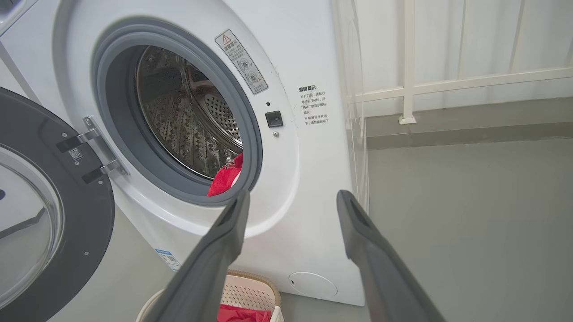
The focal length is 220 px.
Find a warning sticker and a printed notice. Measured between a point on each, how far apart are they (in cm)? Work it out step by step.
Warning sticker: at (227, 41), depth: about 25.5 cm
Printed notice: at (313, 96), depth: about 24.2 cm
Offset across the image: about 12.1 cm
Depth offset = 25.5 - 24.2 = 1.3 cm
Distance = sqrt(offset across the image^2 + depth offset^2) = sqrt(12.1^2 + 1.3^2) = 12.2 cm
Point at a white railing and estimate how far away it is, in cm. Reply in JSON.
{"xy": [412, 88], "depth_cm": 86.0}
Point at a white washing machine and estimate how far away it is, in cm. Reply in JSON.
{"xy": [188, 83], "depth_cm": 65.8}
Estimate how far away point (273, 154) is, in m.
0.323
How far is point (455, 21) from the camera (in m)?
0.737
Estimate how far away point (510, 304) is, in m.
0.390
